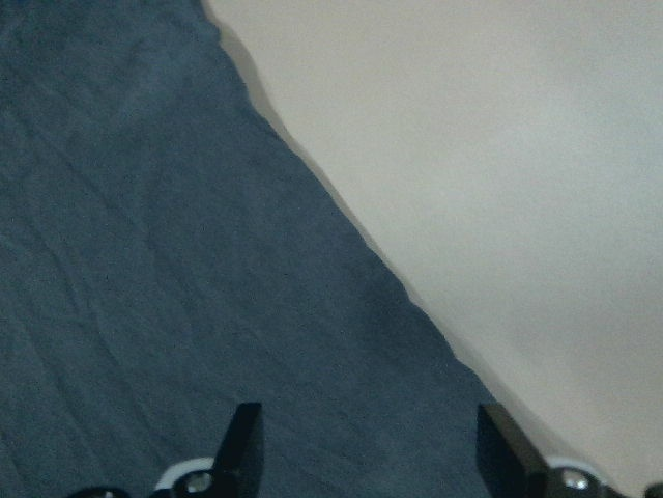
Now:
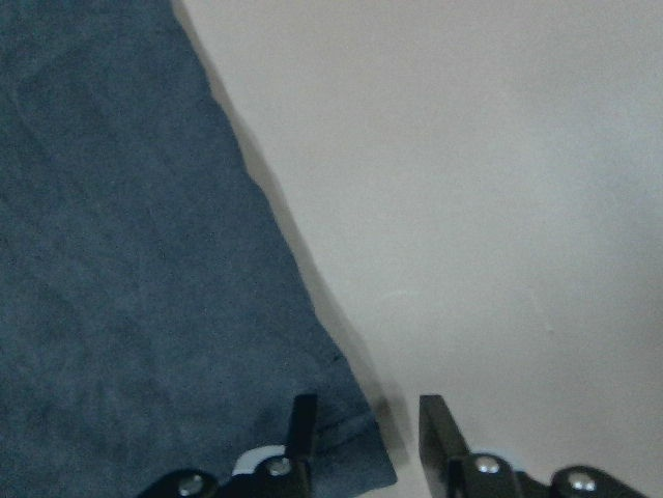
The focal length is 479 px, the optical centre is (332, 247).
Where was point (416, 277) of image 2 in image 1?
[619, 438]
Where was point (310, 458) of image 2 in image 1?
on the gripper
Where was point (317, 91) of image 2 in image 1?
[489, 297]
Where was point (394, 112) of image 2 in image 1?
[558, 300]
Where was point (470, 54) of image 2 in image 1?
[608, 237]
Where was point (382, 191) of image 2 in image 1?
[568, 370]
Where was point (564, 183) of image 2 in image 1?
out of view
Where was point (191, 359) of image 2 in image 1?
out of view
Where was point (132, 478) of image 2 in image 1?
out of view
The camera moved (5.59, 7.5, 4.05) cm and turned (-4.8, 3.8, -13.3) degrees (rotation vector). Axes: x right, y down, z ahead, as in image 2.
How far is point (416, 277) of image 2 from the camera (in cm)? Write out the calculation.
In image 1: (619, 438)
Lens distortion: small
Without the rotation = (619, 438) rotated by (4.8, -3.8, 13.3) degrees = (526, 441)
Shift in y = 441 - 277 = 164 px
Pixels from centre = 441 - 247 = 194 px
Depth = (focal length * move down - pixels from centre * move ahead) / shift = (479 * 7.5 - 194 * 4.05) / 164 = (3592.5 - 785.7) / 164 = 2806.8 / 164 = 17.1 cm
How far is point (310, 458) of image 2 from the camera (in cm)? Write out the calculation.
In image 1: it moves with the camera, so can't triangulate
Estimated depth ≈ 11.9 cm
